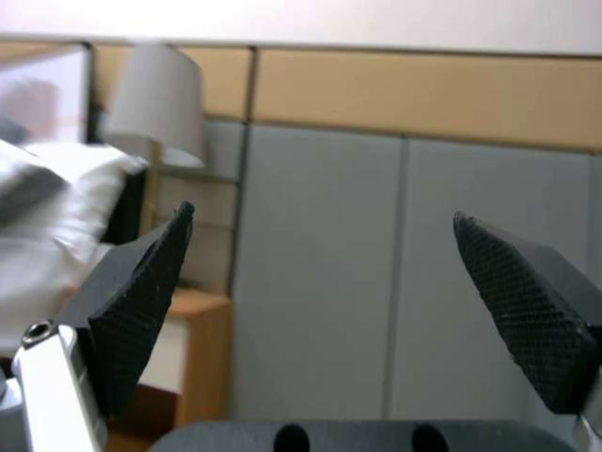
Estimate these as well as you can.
[INFO] 3D dist the spot at pixel (124, 225) to the spot at pixel (46, 203): 25.2 cm
[INFO] the spot at pixel (46, 203) z distance from camera: 89.0 cm
[INFO] the spot at pixel (124, 225) depth from viewpoint: 111.8 cm
